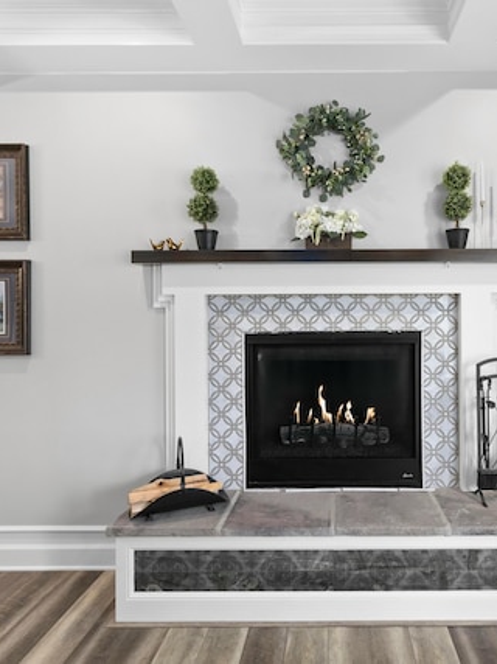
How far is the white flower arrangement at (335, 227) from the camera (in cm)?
281.6
